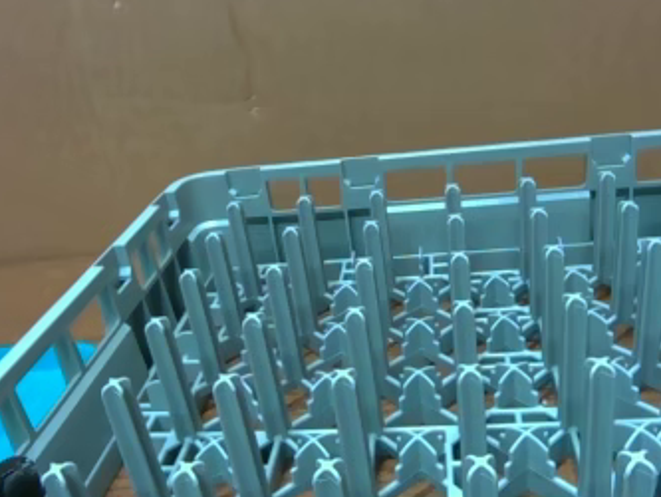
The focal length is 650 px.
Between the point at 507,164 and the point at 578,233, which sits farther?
the point at 507,164

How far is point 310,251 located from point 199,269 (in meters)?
0.099

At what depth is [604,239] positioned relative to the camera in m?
0.463

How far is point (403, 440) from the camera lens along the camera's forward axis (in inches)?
13.15

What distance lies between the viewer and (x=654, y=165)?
0.474 meters

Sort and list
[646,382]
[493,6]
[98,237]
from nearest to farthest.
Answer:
[646,382]
[493,6]
[98,237]

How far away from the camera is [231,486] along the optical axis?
1.082 ft

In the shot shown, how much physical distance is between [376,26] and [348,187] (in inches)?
5.86

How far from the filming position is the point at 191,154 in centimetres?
61.3

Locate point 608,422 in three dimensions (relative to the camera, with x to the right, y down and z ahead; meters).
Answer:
(0.117, 0.073, 0.266)

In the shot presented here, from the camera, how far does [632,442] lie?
1.006 ft

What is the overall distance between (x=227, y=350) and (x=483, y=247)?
0.699 ft

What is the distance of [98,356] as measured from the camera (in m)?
0.371

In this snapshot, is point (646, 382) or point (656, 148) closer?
point (646, 382)

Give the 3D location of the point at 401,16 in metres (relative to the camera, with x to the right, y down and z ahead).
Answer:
(0.061, -0.194, 0.542)

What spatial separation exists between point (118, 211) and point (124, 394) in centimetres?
39.1

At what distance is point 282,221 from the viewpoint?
0.523 meters

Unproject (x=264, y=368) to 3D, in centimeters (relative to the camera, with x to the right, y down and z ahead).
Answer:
(-3.4, 6.3, 33.7)

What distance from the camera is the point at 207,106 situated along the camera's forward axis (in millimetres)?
592

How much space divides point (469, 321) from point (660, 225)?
0.195 meters

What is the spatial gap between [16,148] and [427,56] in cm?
40.0

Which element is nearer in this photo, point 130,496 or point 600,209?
point 130,496

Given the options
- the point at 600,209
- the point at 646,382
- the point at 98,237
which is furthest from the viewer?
the point at 98,237
